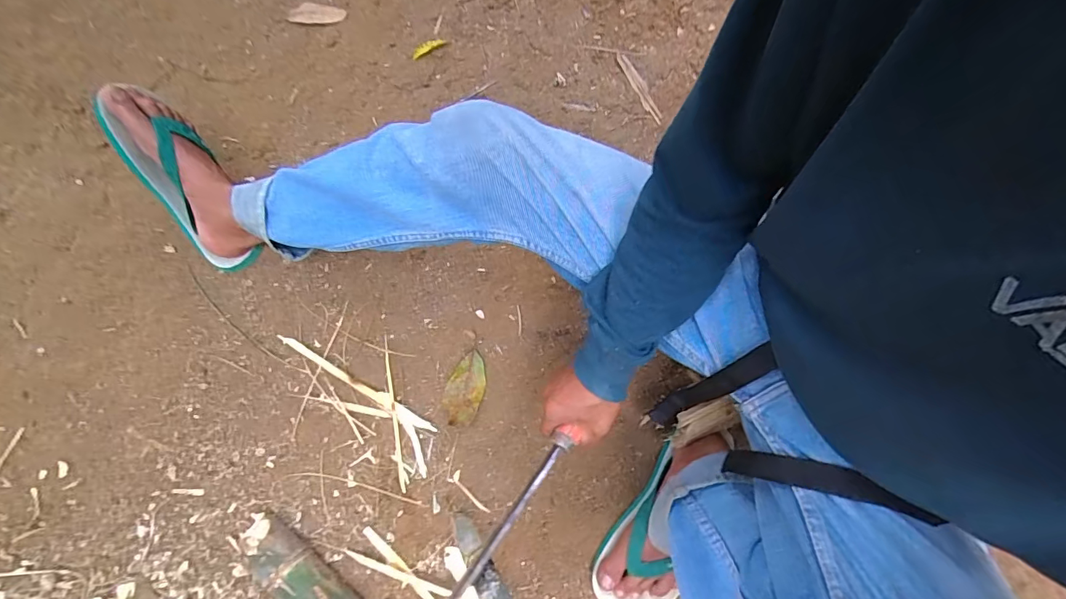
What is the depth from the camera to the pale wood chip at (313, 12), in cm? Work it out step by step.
Opposite edges: (288, 12), (347, 14)
True span across the line of sight ~ 10.8 cm
Span in the image = sqrt((347 - 288)**2 + (14 - 12)**2) = 59 px
Focal length ~ 460 px
Depth = focal length * true span / span in the image = 460 * 10.8 / 59 = 84.2 cm
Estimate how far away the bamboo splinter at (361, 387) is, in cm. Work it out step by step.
Opposite edges: (290, 337), (430, 431)
True span across the line of sight ~ 23.6 cm
Span in the image = sqrt((430 - 290)**2 + (431 - 337)**2) = 169 px
Depth = focal length * true span / span in the image = 460 * 23.6 / 169 = 64.2 cm
